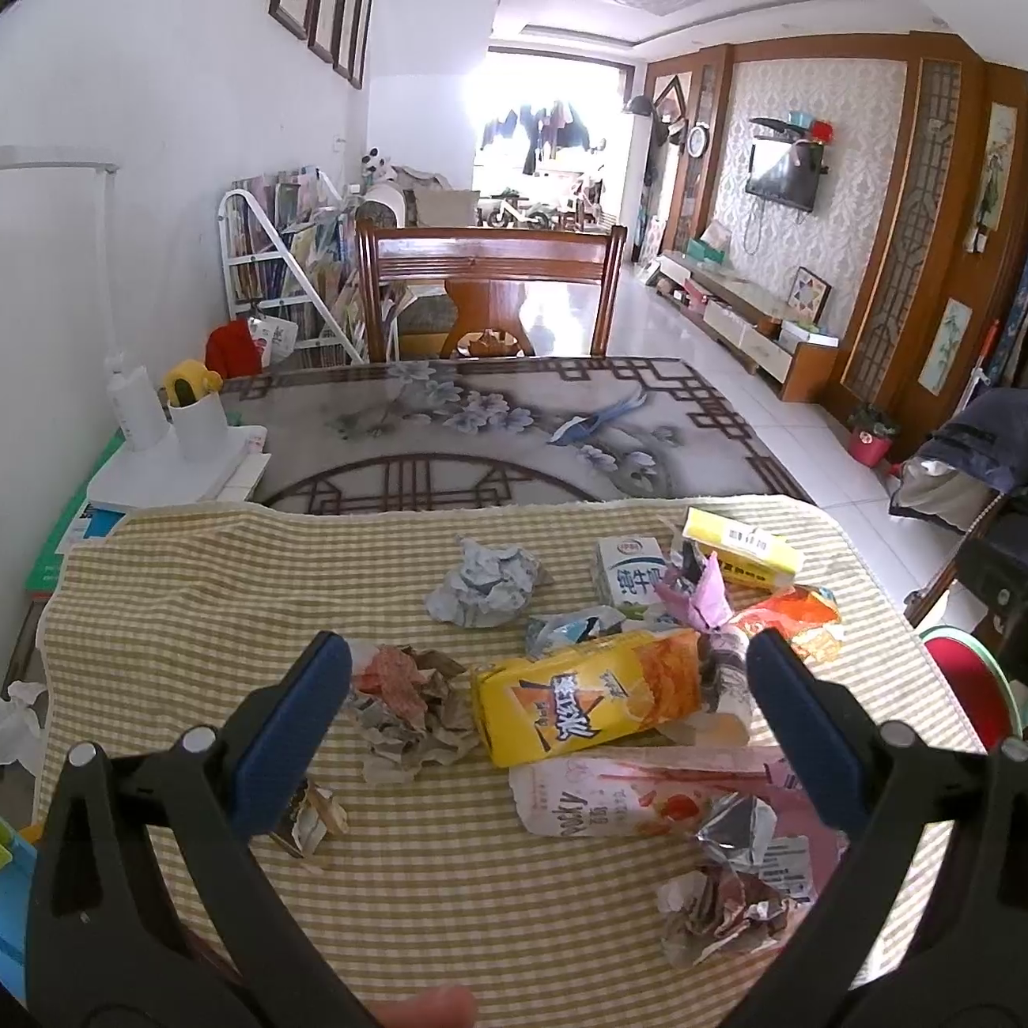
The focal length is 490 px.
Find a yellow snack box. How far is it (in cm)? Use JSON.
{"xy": [586, 701], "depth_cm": 25.3}
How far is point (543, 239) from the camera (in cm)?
66.8
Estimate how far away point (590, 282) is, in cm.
71.7
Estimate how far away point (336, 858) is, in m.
0.205
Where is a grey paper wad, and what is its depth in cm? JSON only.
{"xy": [487, 582], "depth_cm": 33.2}
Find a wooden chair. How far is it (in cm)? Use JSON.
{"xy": [491, 293], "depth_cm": 70.4}
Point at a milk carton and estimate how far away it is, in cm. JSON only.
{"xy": [629, 578], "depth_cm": 35.5}
